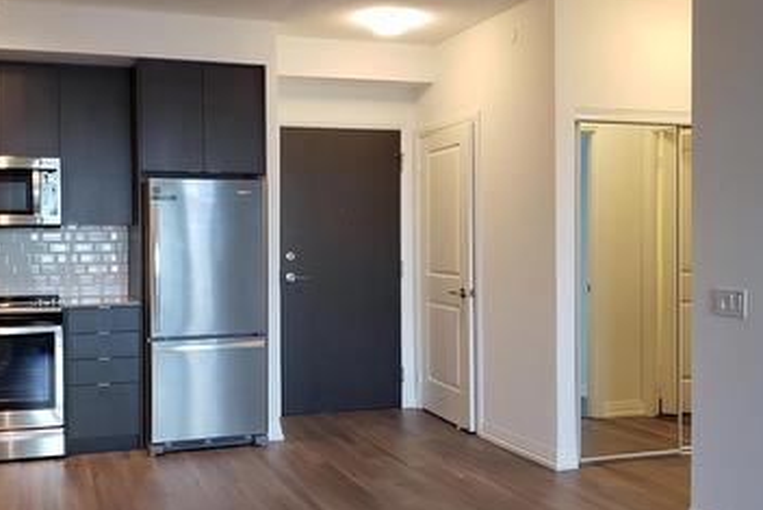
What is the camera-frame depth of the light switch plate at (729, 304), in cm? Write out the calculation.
Edge pixels: (710, 303), (748, 303)
True size across the line of sight: about 15.7 cm
Apparent size = 748 - 710 = 38 px
Focal length: about 780 px
Depth = focal length * true size / apparent size = 780 * 15.7 / 38 = 322.3 cm
